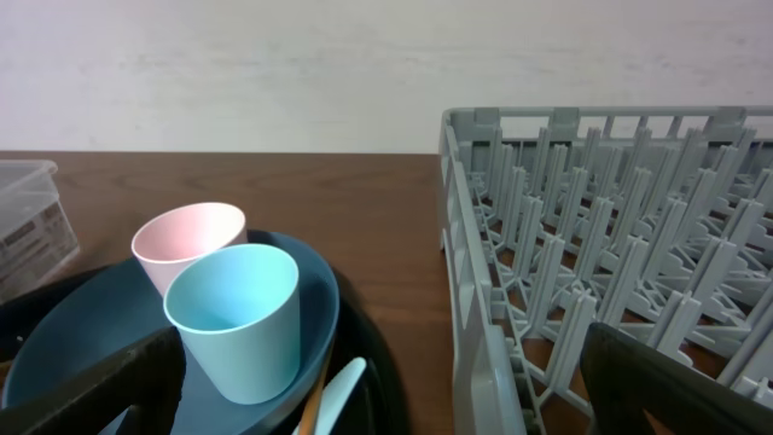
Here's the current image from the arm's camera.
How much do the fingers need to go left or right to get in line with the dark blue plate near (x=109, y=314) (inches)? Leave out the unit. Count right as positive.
-8.0
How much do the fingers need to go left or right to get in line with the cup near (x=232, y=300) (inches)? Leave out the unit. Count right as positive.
-3.8
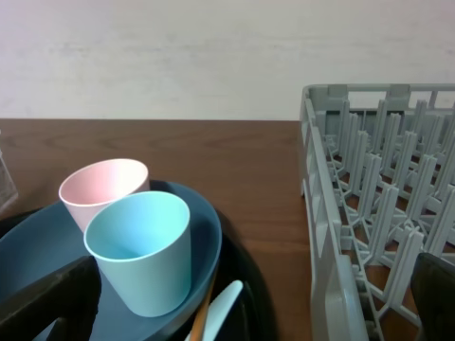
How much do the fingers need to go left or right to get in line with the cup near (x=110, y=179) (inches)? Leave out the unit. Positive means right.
-5.6
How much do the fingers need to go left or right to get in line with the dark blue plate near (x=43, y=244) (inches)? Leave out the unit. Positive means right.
-8.0
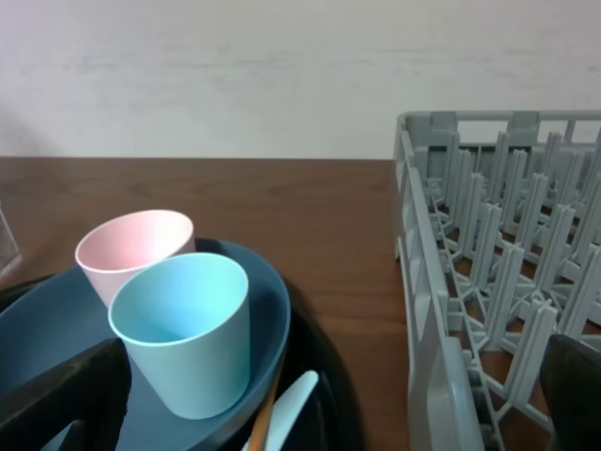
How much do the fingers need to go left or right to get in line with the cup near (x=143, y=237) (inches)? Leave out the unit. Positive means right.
-5.6
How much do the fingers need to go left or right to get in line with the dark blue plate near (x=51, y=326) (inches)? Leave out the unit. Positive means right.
-8.0
